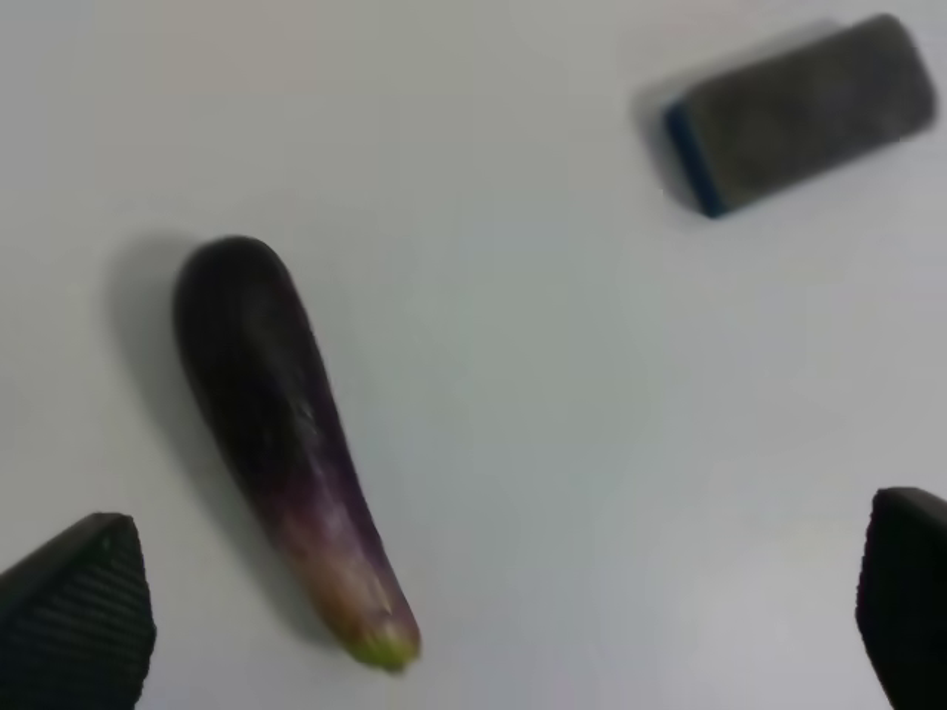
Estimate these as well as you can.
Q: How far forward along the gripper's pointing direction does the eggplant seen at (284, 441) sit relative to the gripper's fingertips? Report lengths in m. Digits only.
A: 0.150
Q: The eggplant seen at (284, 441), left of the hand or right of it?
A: left
